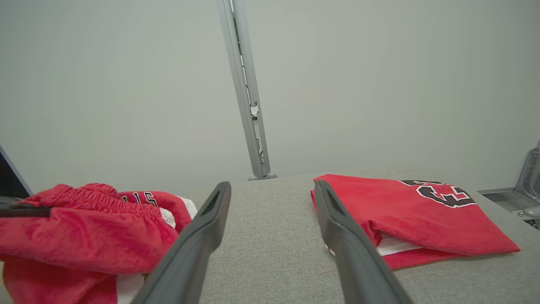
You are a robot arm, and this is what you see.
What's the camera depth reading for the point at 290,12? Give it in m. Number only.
0.589
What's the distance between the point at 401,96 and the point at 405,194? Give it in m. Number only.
0.513
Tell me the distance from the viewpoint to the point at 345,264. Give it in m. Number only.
0.071
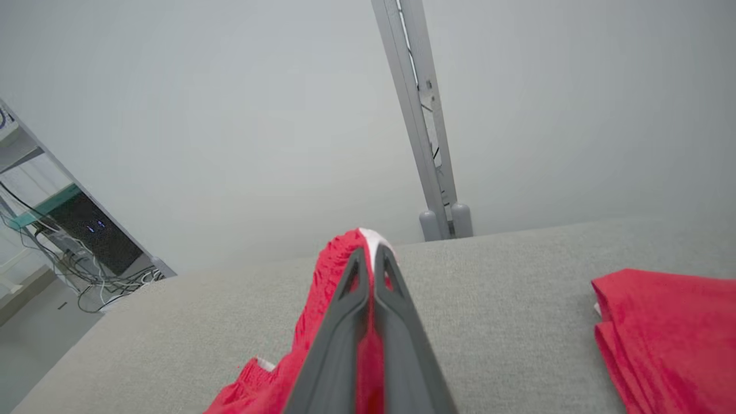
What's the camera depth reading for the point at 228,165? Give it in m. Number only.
0.686
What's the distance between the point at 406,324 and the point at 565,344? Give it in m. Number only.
0.215
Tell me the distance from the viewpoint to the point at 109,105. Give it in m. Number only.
0.643
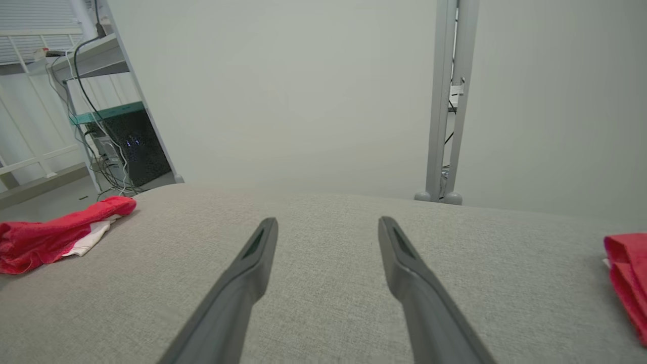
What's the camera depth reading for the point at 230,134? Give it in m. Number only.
0.819
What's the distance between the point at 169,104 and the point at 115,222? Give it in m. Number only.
0.622
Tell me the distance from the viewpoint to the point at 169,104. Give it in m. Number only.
0.874
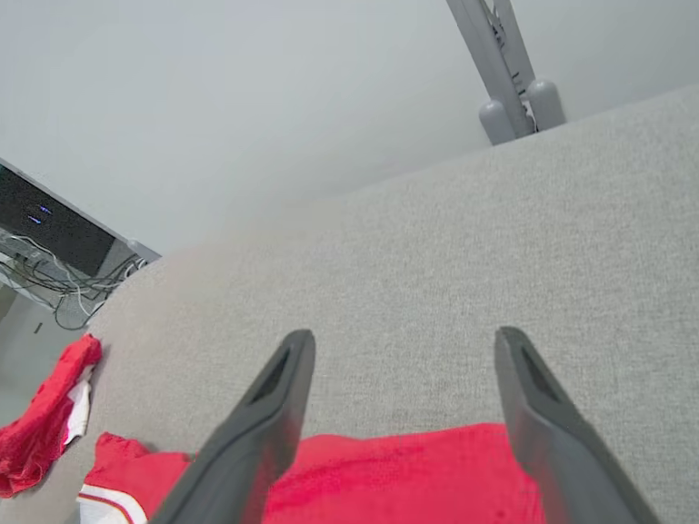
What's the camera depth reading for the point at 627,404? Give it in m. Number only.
0.209
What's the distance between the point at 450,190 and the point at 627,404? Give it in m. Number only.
0.245
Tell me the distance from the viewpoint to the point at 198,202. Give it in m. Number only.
1.023
